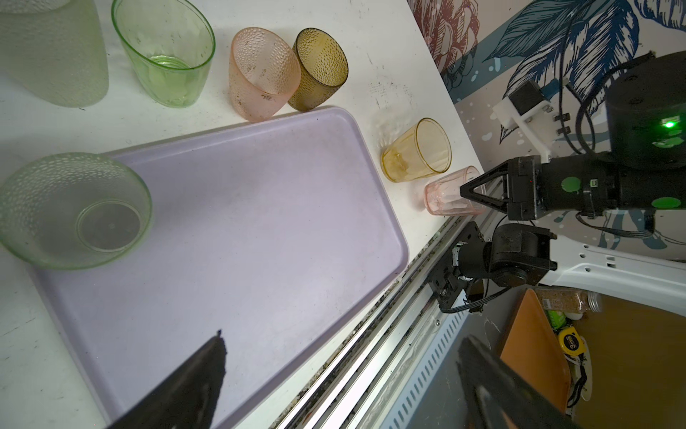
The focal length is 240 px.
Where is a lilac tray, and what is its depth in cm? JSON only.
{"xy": [272, 247], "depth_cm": 29.8}
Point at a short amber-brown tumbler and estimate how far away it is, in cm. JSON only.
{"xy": [318, 51], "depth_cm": 32.5}
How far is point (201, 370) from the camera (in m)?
0.08
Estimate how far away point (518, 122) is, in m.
0.28
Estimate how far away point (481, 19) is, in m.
0.54
